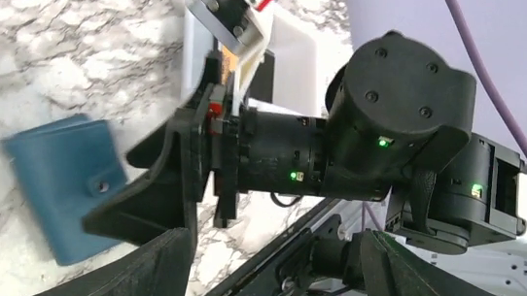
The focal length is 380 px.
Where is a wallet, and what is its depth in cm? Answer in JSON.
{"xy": [68, 170], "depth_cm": 28.7}
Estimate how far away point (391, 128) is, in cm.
17.9
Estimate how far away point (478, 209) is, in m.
0.24
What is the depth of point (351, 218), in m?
0.75
